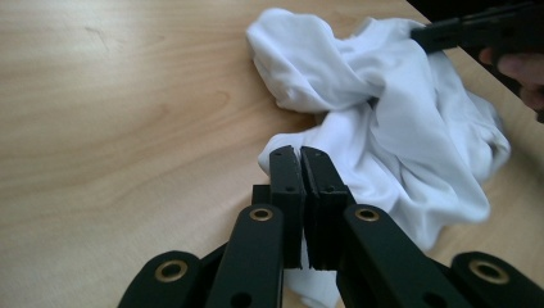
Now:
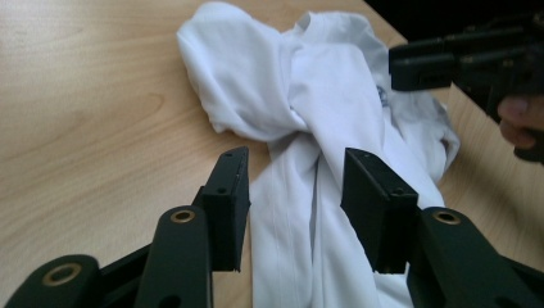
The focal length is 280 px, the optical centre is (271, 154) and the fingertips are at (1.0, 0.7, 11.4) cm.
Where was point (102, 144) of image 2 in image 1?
[181, 132]
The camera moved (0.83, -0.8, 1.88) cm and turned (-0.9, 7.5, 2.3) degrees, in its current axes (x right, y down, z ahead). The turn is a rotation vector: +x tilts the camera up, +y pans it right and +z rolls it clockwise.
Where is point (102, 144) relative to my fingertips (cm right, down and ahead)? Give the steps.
In image 1: (181, 132)
Lens distortion: small
Corrected for the turn = (181, 132) rotated by (0.9, -7.5, -2.3) degrees = (137, 131)
Shift in x = 137 - 102 = 35 px
Pixels from centre = 137 - 271 = -134 px
Depth = (focal length * move right - pixels from centre * move ahead) / shift = (280 * 0.83 - (-134) * 1.88) / 35 = (232.4 - (-251.92)) / 35 = 484.32 / 35 = 13.8 cm
Right of the camera ~ -8.5 cm
Down from the camera ~ -0.5 cm
Offset = (right, down, depth) - fingertips = (-8.5, -0.5, 13.8) - (1.0, 0.7, 11.4) = (-9.5, -1.2, 2.4) cm
Between the fingers? no
